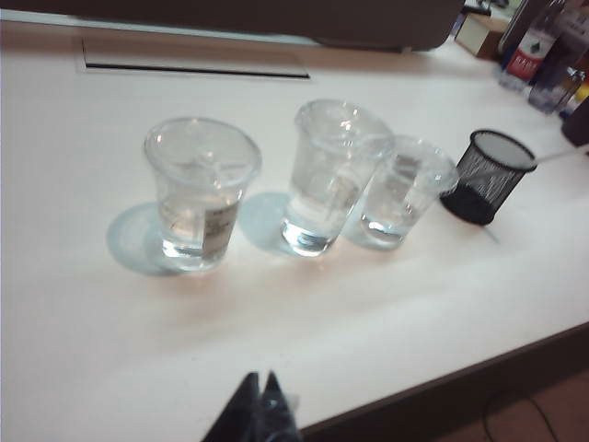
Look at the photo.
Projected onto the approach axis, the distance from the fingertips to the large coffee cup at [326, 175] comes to 0.29 m.
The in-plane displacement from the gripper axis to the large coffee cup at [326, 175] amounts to 0.03 m to the right and 0.07 m down.
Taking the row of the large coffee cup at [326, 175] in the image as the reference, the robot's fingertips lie below it.
